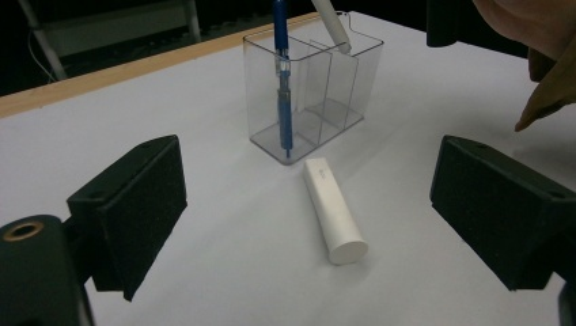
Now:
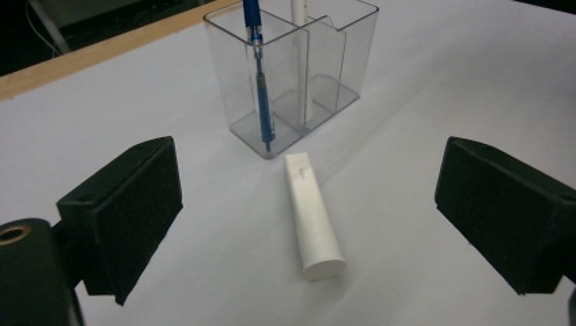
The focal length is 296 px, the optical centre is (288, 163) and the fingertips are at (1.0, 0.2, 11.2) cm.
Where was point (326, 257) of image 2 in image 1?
[352, 239]
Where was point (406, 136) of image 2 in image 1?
[406, 151]
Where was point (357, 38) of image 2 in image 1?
[365, 66]
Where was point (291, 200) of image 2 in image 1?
[312, 197]
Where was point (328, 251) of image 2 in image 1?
[352, 235]
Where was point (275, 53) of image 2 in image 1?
[298, 73]
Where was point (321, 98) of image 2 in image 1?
[331, 117]
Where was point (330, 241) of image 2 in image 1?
[353, 226]
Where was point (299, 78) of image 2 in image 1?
[318, 95]
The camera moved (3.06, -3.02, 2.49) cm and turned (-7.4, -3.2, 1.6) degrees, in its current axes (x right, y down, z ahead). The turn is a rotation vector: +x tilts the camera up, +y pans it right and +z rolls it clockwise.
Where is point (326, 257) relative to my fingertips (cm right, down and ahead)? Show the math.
Match in image 1: (352, 239)
Lens distortion: small
With the camera's turn undone = (352, 239) rotated by (7.4, 3.2, -1.6) degrees = (369, 198)
Disparity in y = 198 - 257 = -59 px
Pixels from centre = 198 - 163 = 35 px
Depth = (focal length · move down - pixels from centre · move ahead) / disparity = (296 · (-3.02) - 35 · 2.49) / (-59) = (-893.92 - 87.15) / (-59) = -981.07 / (-59) = 16.6 cm
Right of the camera = (x - centre x) · depth / focal length = (326 - 288) · 16.6 / 296 = 2.1 cm
Down from the camera = (y - centre y) · depth / focal length = (257 - 163) · 16.6 / 296 = 5.3 cm
From the fingertips = (right, down, depth) - fingertips = (2.1, 5.3, 16.6) - (1.0, 0.2, 11.2) = (1.1, 5.1, 5.4) cm
Between the fingers? no
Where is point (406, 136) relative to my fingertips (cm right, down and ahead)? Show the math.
Match in image 1: (406, 151)
Lens distortion: small
With the camera's turn undone = (406, 151) rotated by (7.4, 3.2, -1.6) degrees = (427, 108)
Disparity in y = 108 - 136 = -28 px
Pixels from centre = 108 - 163 = -55 px
Depth = (focal length · move down - pixels from centre · move ahead) / disparity = (296 · (-3.02) - (-55) · 2.49) / (-28) = (-893.92 - (-136.95)) / (-28) = -756.97 / (-28) = 27.0 cm
Right of the camera = (x - centre x) · depth / focal length = (406 - 288) · 27.0 / 296 = 10.8 cm
Down from the camera = (y - centre y) · depth / focal length = (136 - 163) · 27.0 / 296 = -2.5 cm
From the fingertips = (right, down, depth) - fingertips = (10.8, -2.5, 27.0) - (1.0, 0.2, 11.2) = (9.8, -2.7, 15.8) cm
Between the fingers? no
